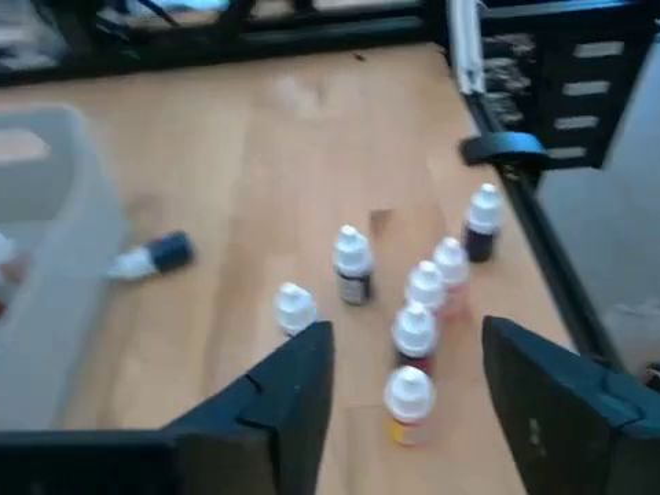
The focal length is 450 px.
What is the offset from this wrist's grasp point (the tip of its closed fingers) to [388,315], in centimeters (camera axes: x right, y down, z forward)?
(1.3, 1.6, 12.8)

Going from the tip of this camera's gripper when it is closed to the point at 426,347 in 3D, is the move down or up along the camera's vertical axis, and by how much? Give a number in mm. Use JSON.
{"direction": "down", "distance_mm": 22}

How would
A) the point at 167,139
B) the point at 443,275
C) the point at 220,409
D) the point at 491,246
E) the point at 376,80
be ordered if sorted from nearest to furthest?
the point at 220,409, the point at 443,275, the point at 491,246, the point at 167,139, the point at 376,80

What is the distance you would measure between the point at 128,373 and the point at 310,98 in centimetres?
27.7

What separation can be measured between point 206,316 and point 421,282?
124 millimetres

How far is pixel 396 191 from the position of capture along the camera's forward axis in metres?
0.30

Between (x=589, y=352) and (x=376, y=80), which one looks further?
(x=376, y=80)

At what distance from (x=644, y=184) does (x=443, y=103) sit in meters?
1.41

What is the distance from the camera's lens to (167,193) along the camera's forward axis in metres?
0.33

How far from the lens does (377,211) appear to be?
0.961 ft

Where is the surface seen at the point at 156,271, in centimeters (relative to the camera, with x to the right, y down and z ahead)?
(-10.2, 1.4, 27.2)

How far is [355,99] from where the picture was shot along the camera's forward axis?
0.40 m

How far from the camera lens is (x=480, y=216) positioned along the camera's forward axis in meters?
0.23

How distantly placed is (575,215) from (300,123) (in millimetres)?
1263

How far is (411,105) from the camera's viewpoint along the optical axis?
0.38 m

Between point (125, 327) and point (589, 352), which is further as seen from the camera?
point (125, 327)

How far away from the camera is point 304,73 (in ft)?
1.44

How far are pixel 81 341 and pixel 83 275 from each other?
36 millimetres

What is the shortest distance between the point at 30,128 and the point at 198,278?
0.13 metres

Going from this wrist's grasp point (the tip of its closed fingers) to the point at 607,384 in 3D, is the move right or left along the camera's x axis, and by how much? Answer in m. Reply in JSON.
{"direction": "right", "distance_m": 0.025}

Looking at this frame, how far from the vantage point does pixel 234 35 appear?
0.46 meters

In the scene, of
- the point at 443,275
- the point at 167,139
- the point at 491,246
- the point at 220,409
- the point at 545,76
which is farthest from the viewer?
the point at 545,76

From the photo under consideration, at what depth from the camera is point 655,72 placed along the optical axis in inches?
74.17

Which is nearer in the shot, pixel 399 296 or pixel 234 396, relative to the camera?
pixel 234 396

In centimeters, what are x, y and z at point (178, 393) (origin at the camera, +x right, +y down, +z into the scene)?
(-7.3, 7.1, 22.2)

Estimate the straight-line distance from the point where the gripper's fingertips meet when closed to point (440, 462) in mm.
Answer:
107

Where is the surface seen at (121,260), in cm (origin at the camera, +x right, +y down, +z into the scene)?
(-12.1, 0.8, 26.8)
